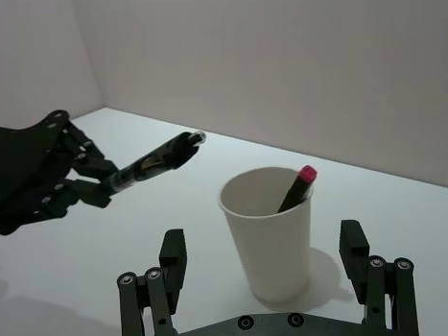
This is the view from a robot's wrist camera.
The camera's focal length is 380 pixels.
<question>How wide does the cup at 268,241 measure?</question>
<answer>About 2.8 inches</answer>
<question>What is the maximum extent of the cup at 268,241?</question>
<answer>About 5.2 inches</answer>
